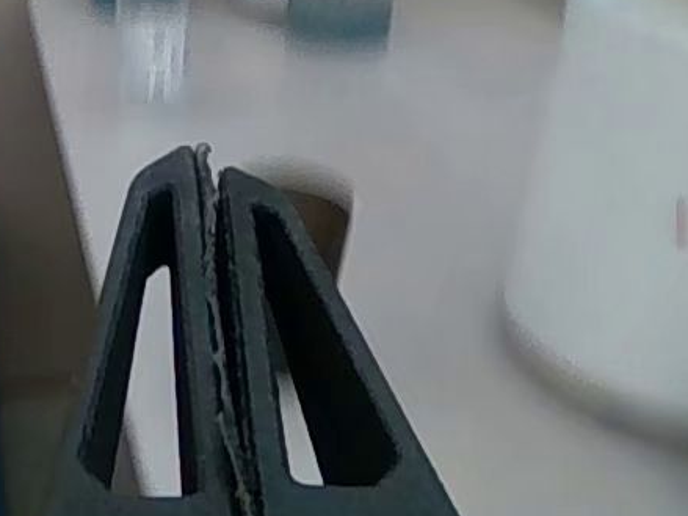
Prompt: How far is the surface at (663, 454) located from the surface at (635, 508)?
(A) 57 millimetres
(B) 90 millimetres
Response: A

Prompt: How far is the surface at (25, 408) located from the surface at (223, 113)?
(A) 860 millimetres
(B) 1877 millimetres
(C) 4094 millimetres
Response: A

Prompt: How far is the surface at (445, 381) located from the surface at (35, 339)?
(A) 2057 millimetres
(B) 1300 millimetres
Response: B

Prompt: What distance separates the surface at (259, 57) from the camera?
(A) 1152 millimetres
(B) 2107 millimetres
Response: A

Prompt: Where along the depth axis is the surface at (223, 113), counting from the camera?
(A) 2068 millimetres
(B) 1002 millimetres
Response: B

